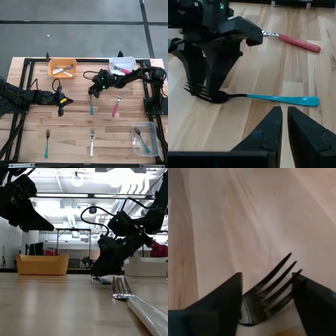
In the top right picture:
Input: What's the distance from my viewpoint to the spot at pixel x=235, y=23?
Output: 20.6 cm
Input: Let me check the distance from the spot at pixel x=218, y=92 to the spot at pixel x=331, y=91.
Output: 18.0 cm
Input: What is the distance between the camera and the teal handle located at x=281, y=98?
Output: 27.0 cm
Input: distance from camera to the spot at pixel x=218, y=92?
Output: 28.3 cm
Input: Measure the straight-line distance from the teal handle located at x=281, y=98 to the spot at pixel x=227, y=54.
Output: 10.3 cm
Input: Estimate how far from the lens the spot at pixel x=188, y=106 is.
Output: 27.5 cm
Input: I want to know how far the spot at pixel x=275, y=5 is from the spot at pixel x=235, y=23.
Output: 39.1 cm
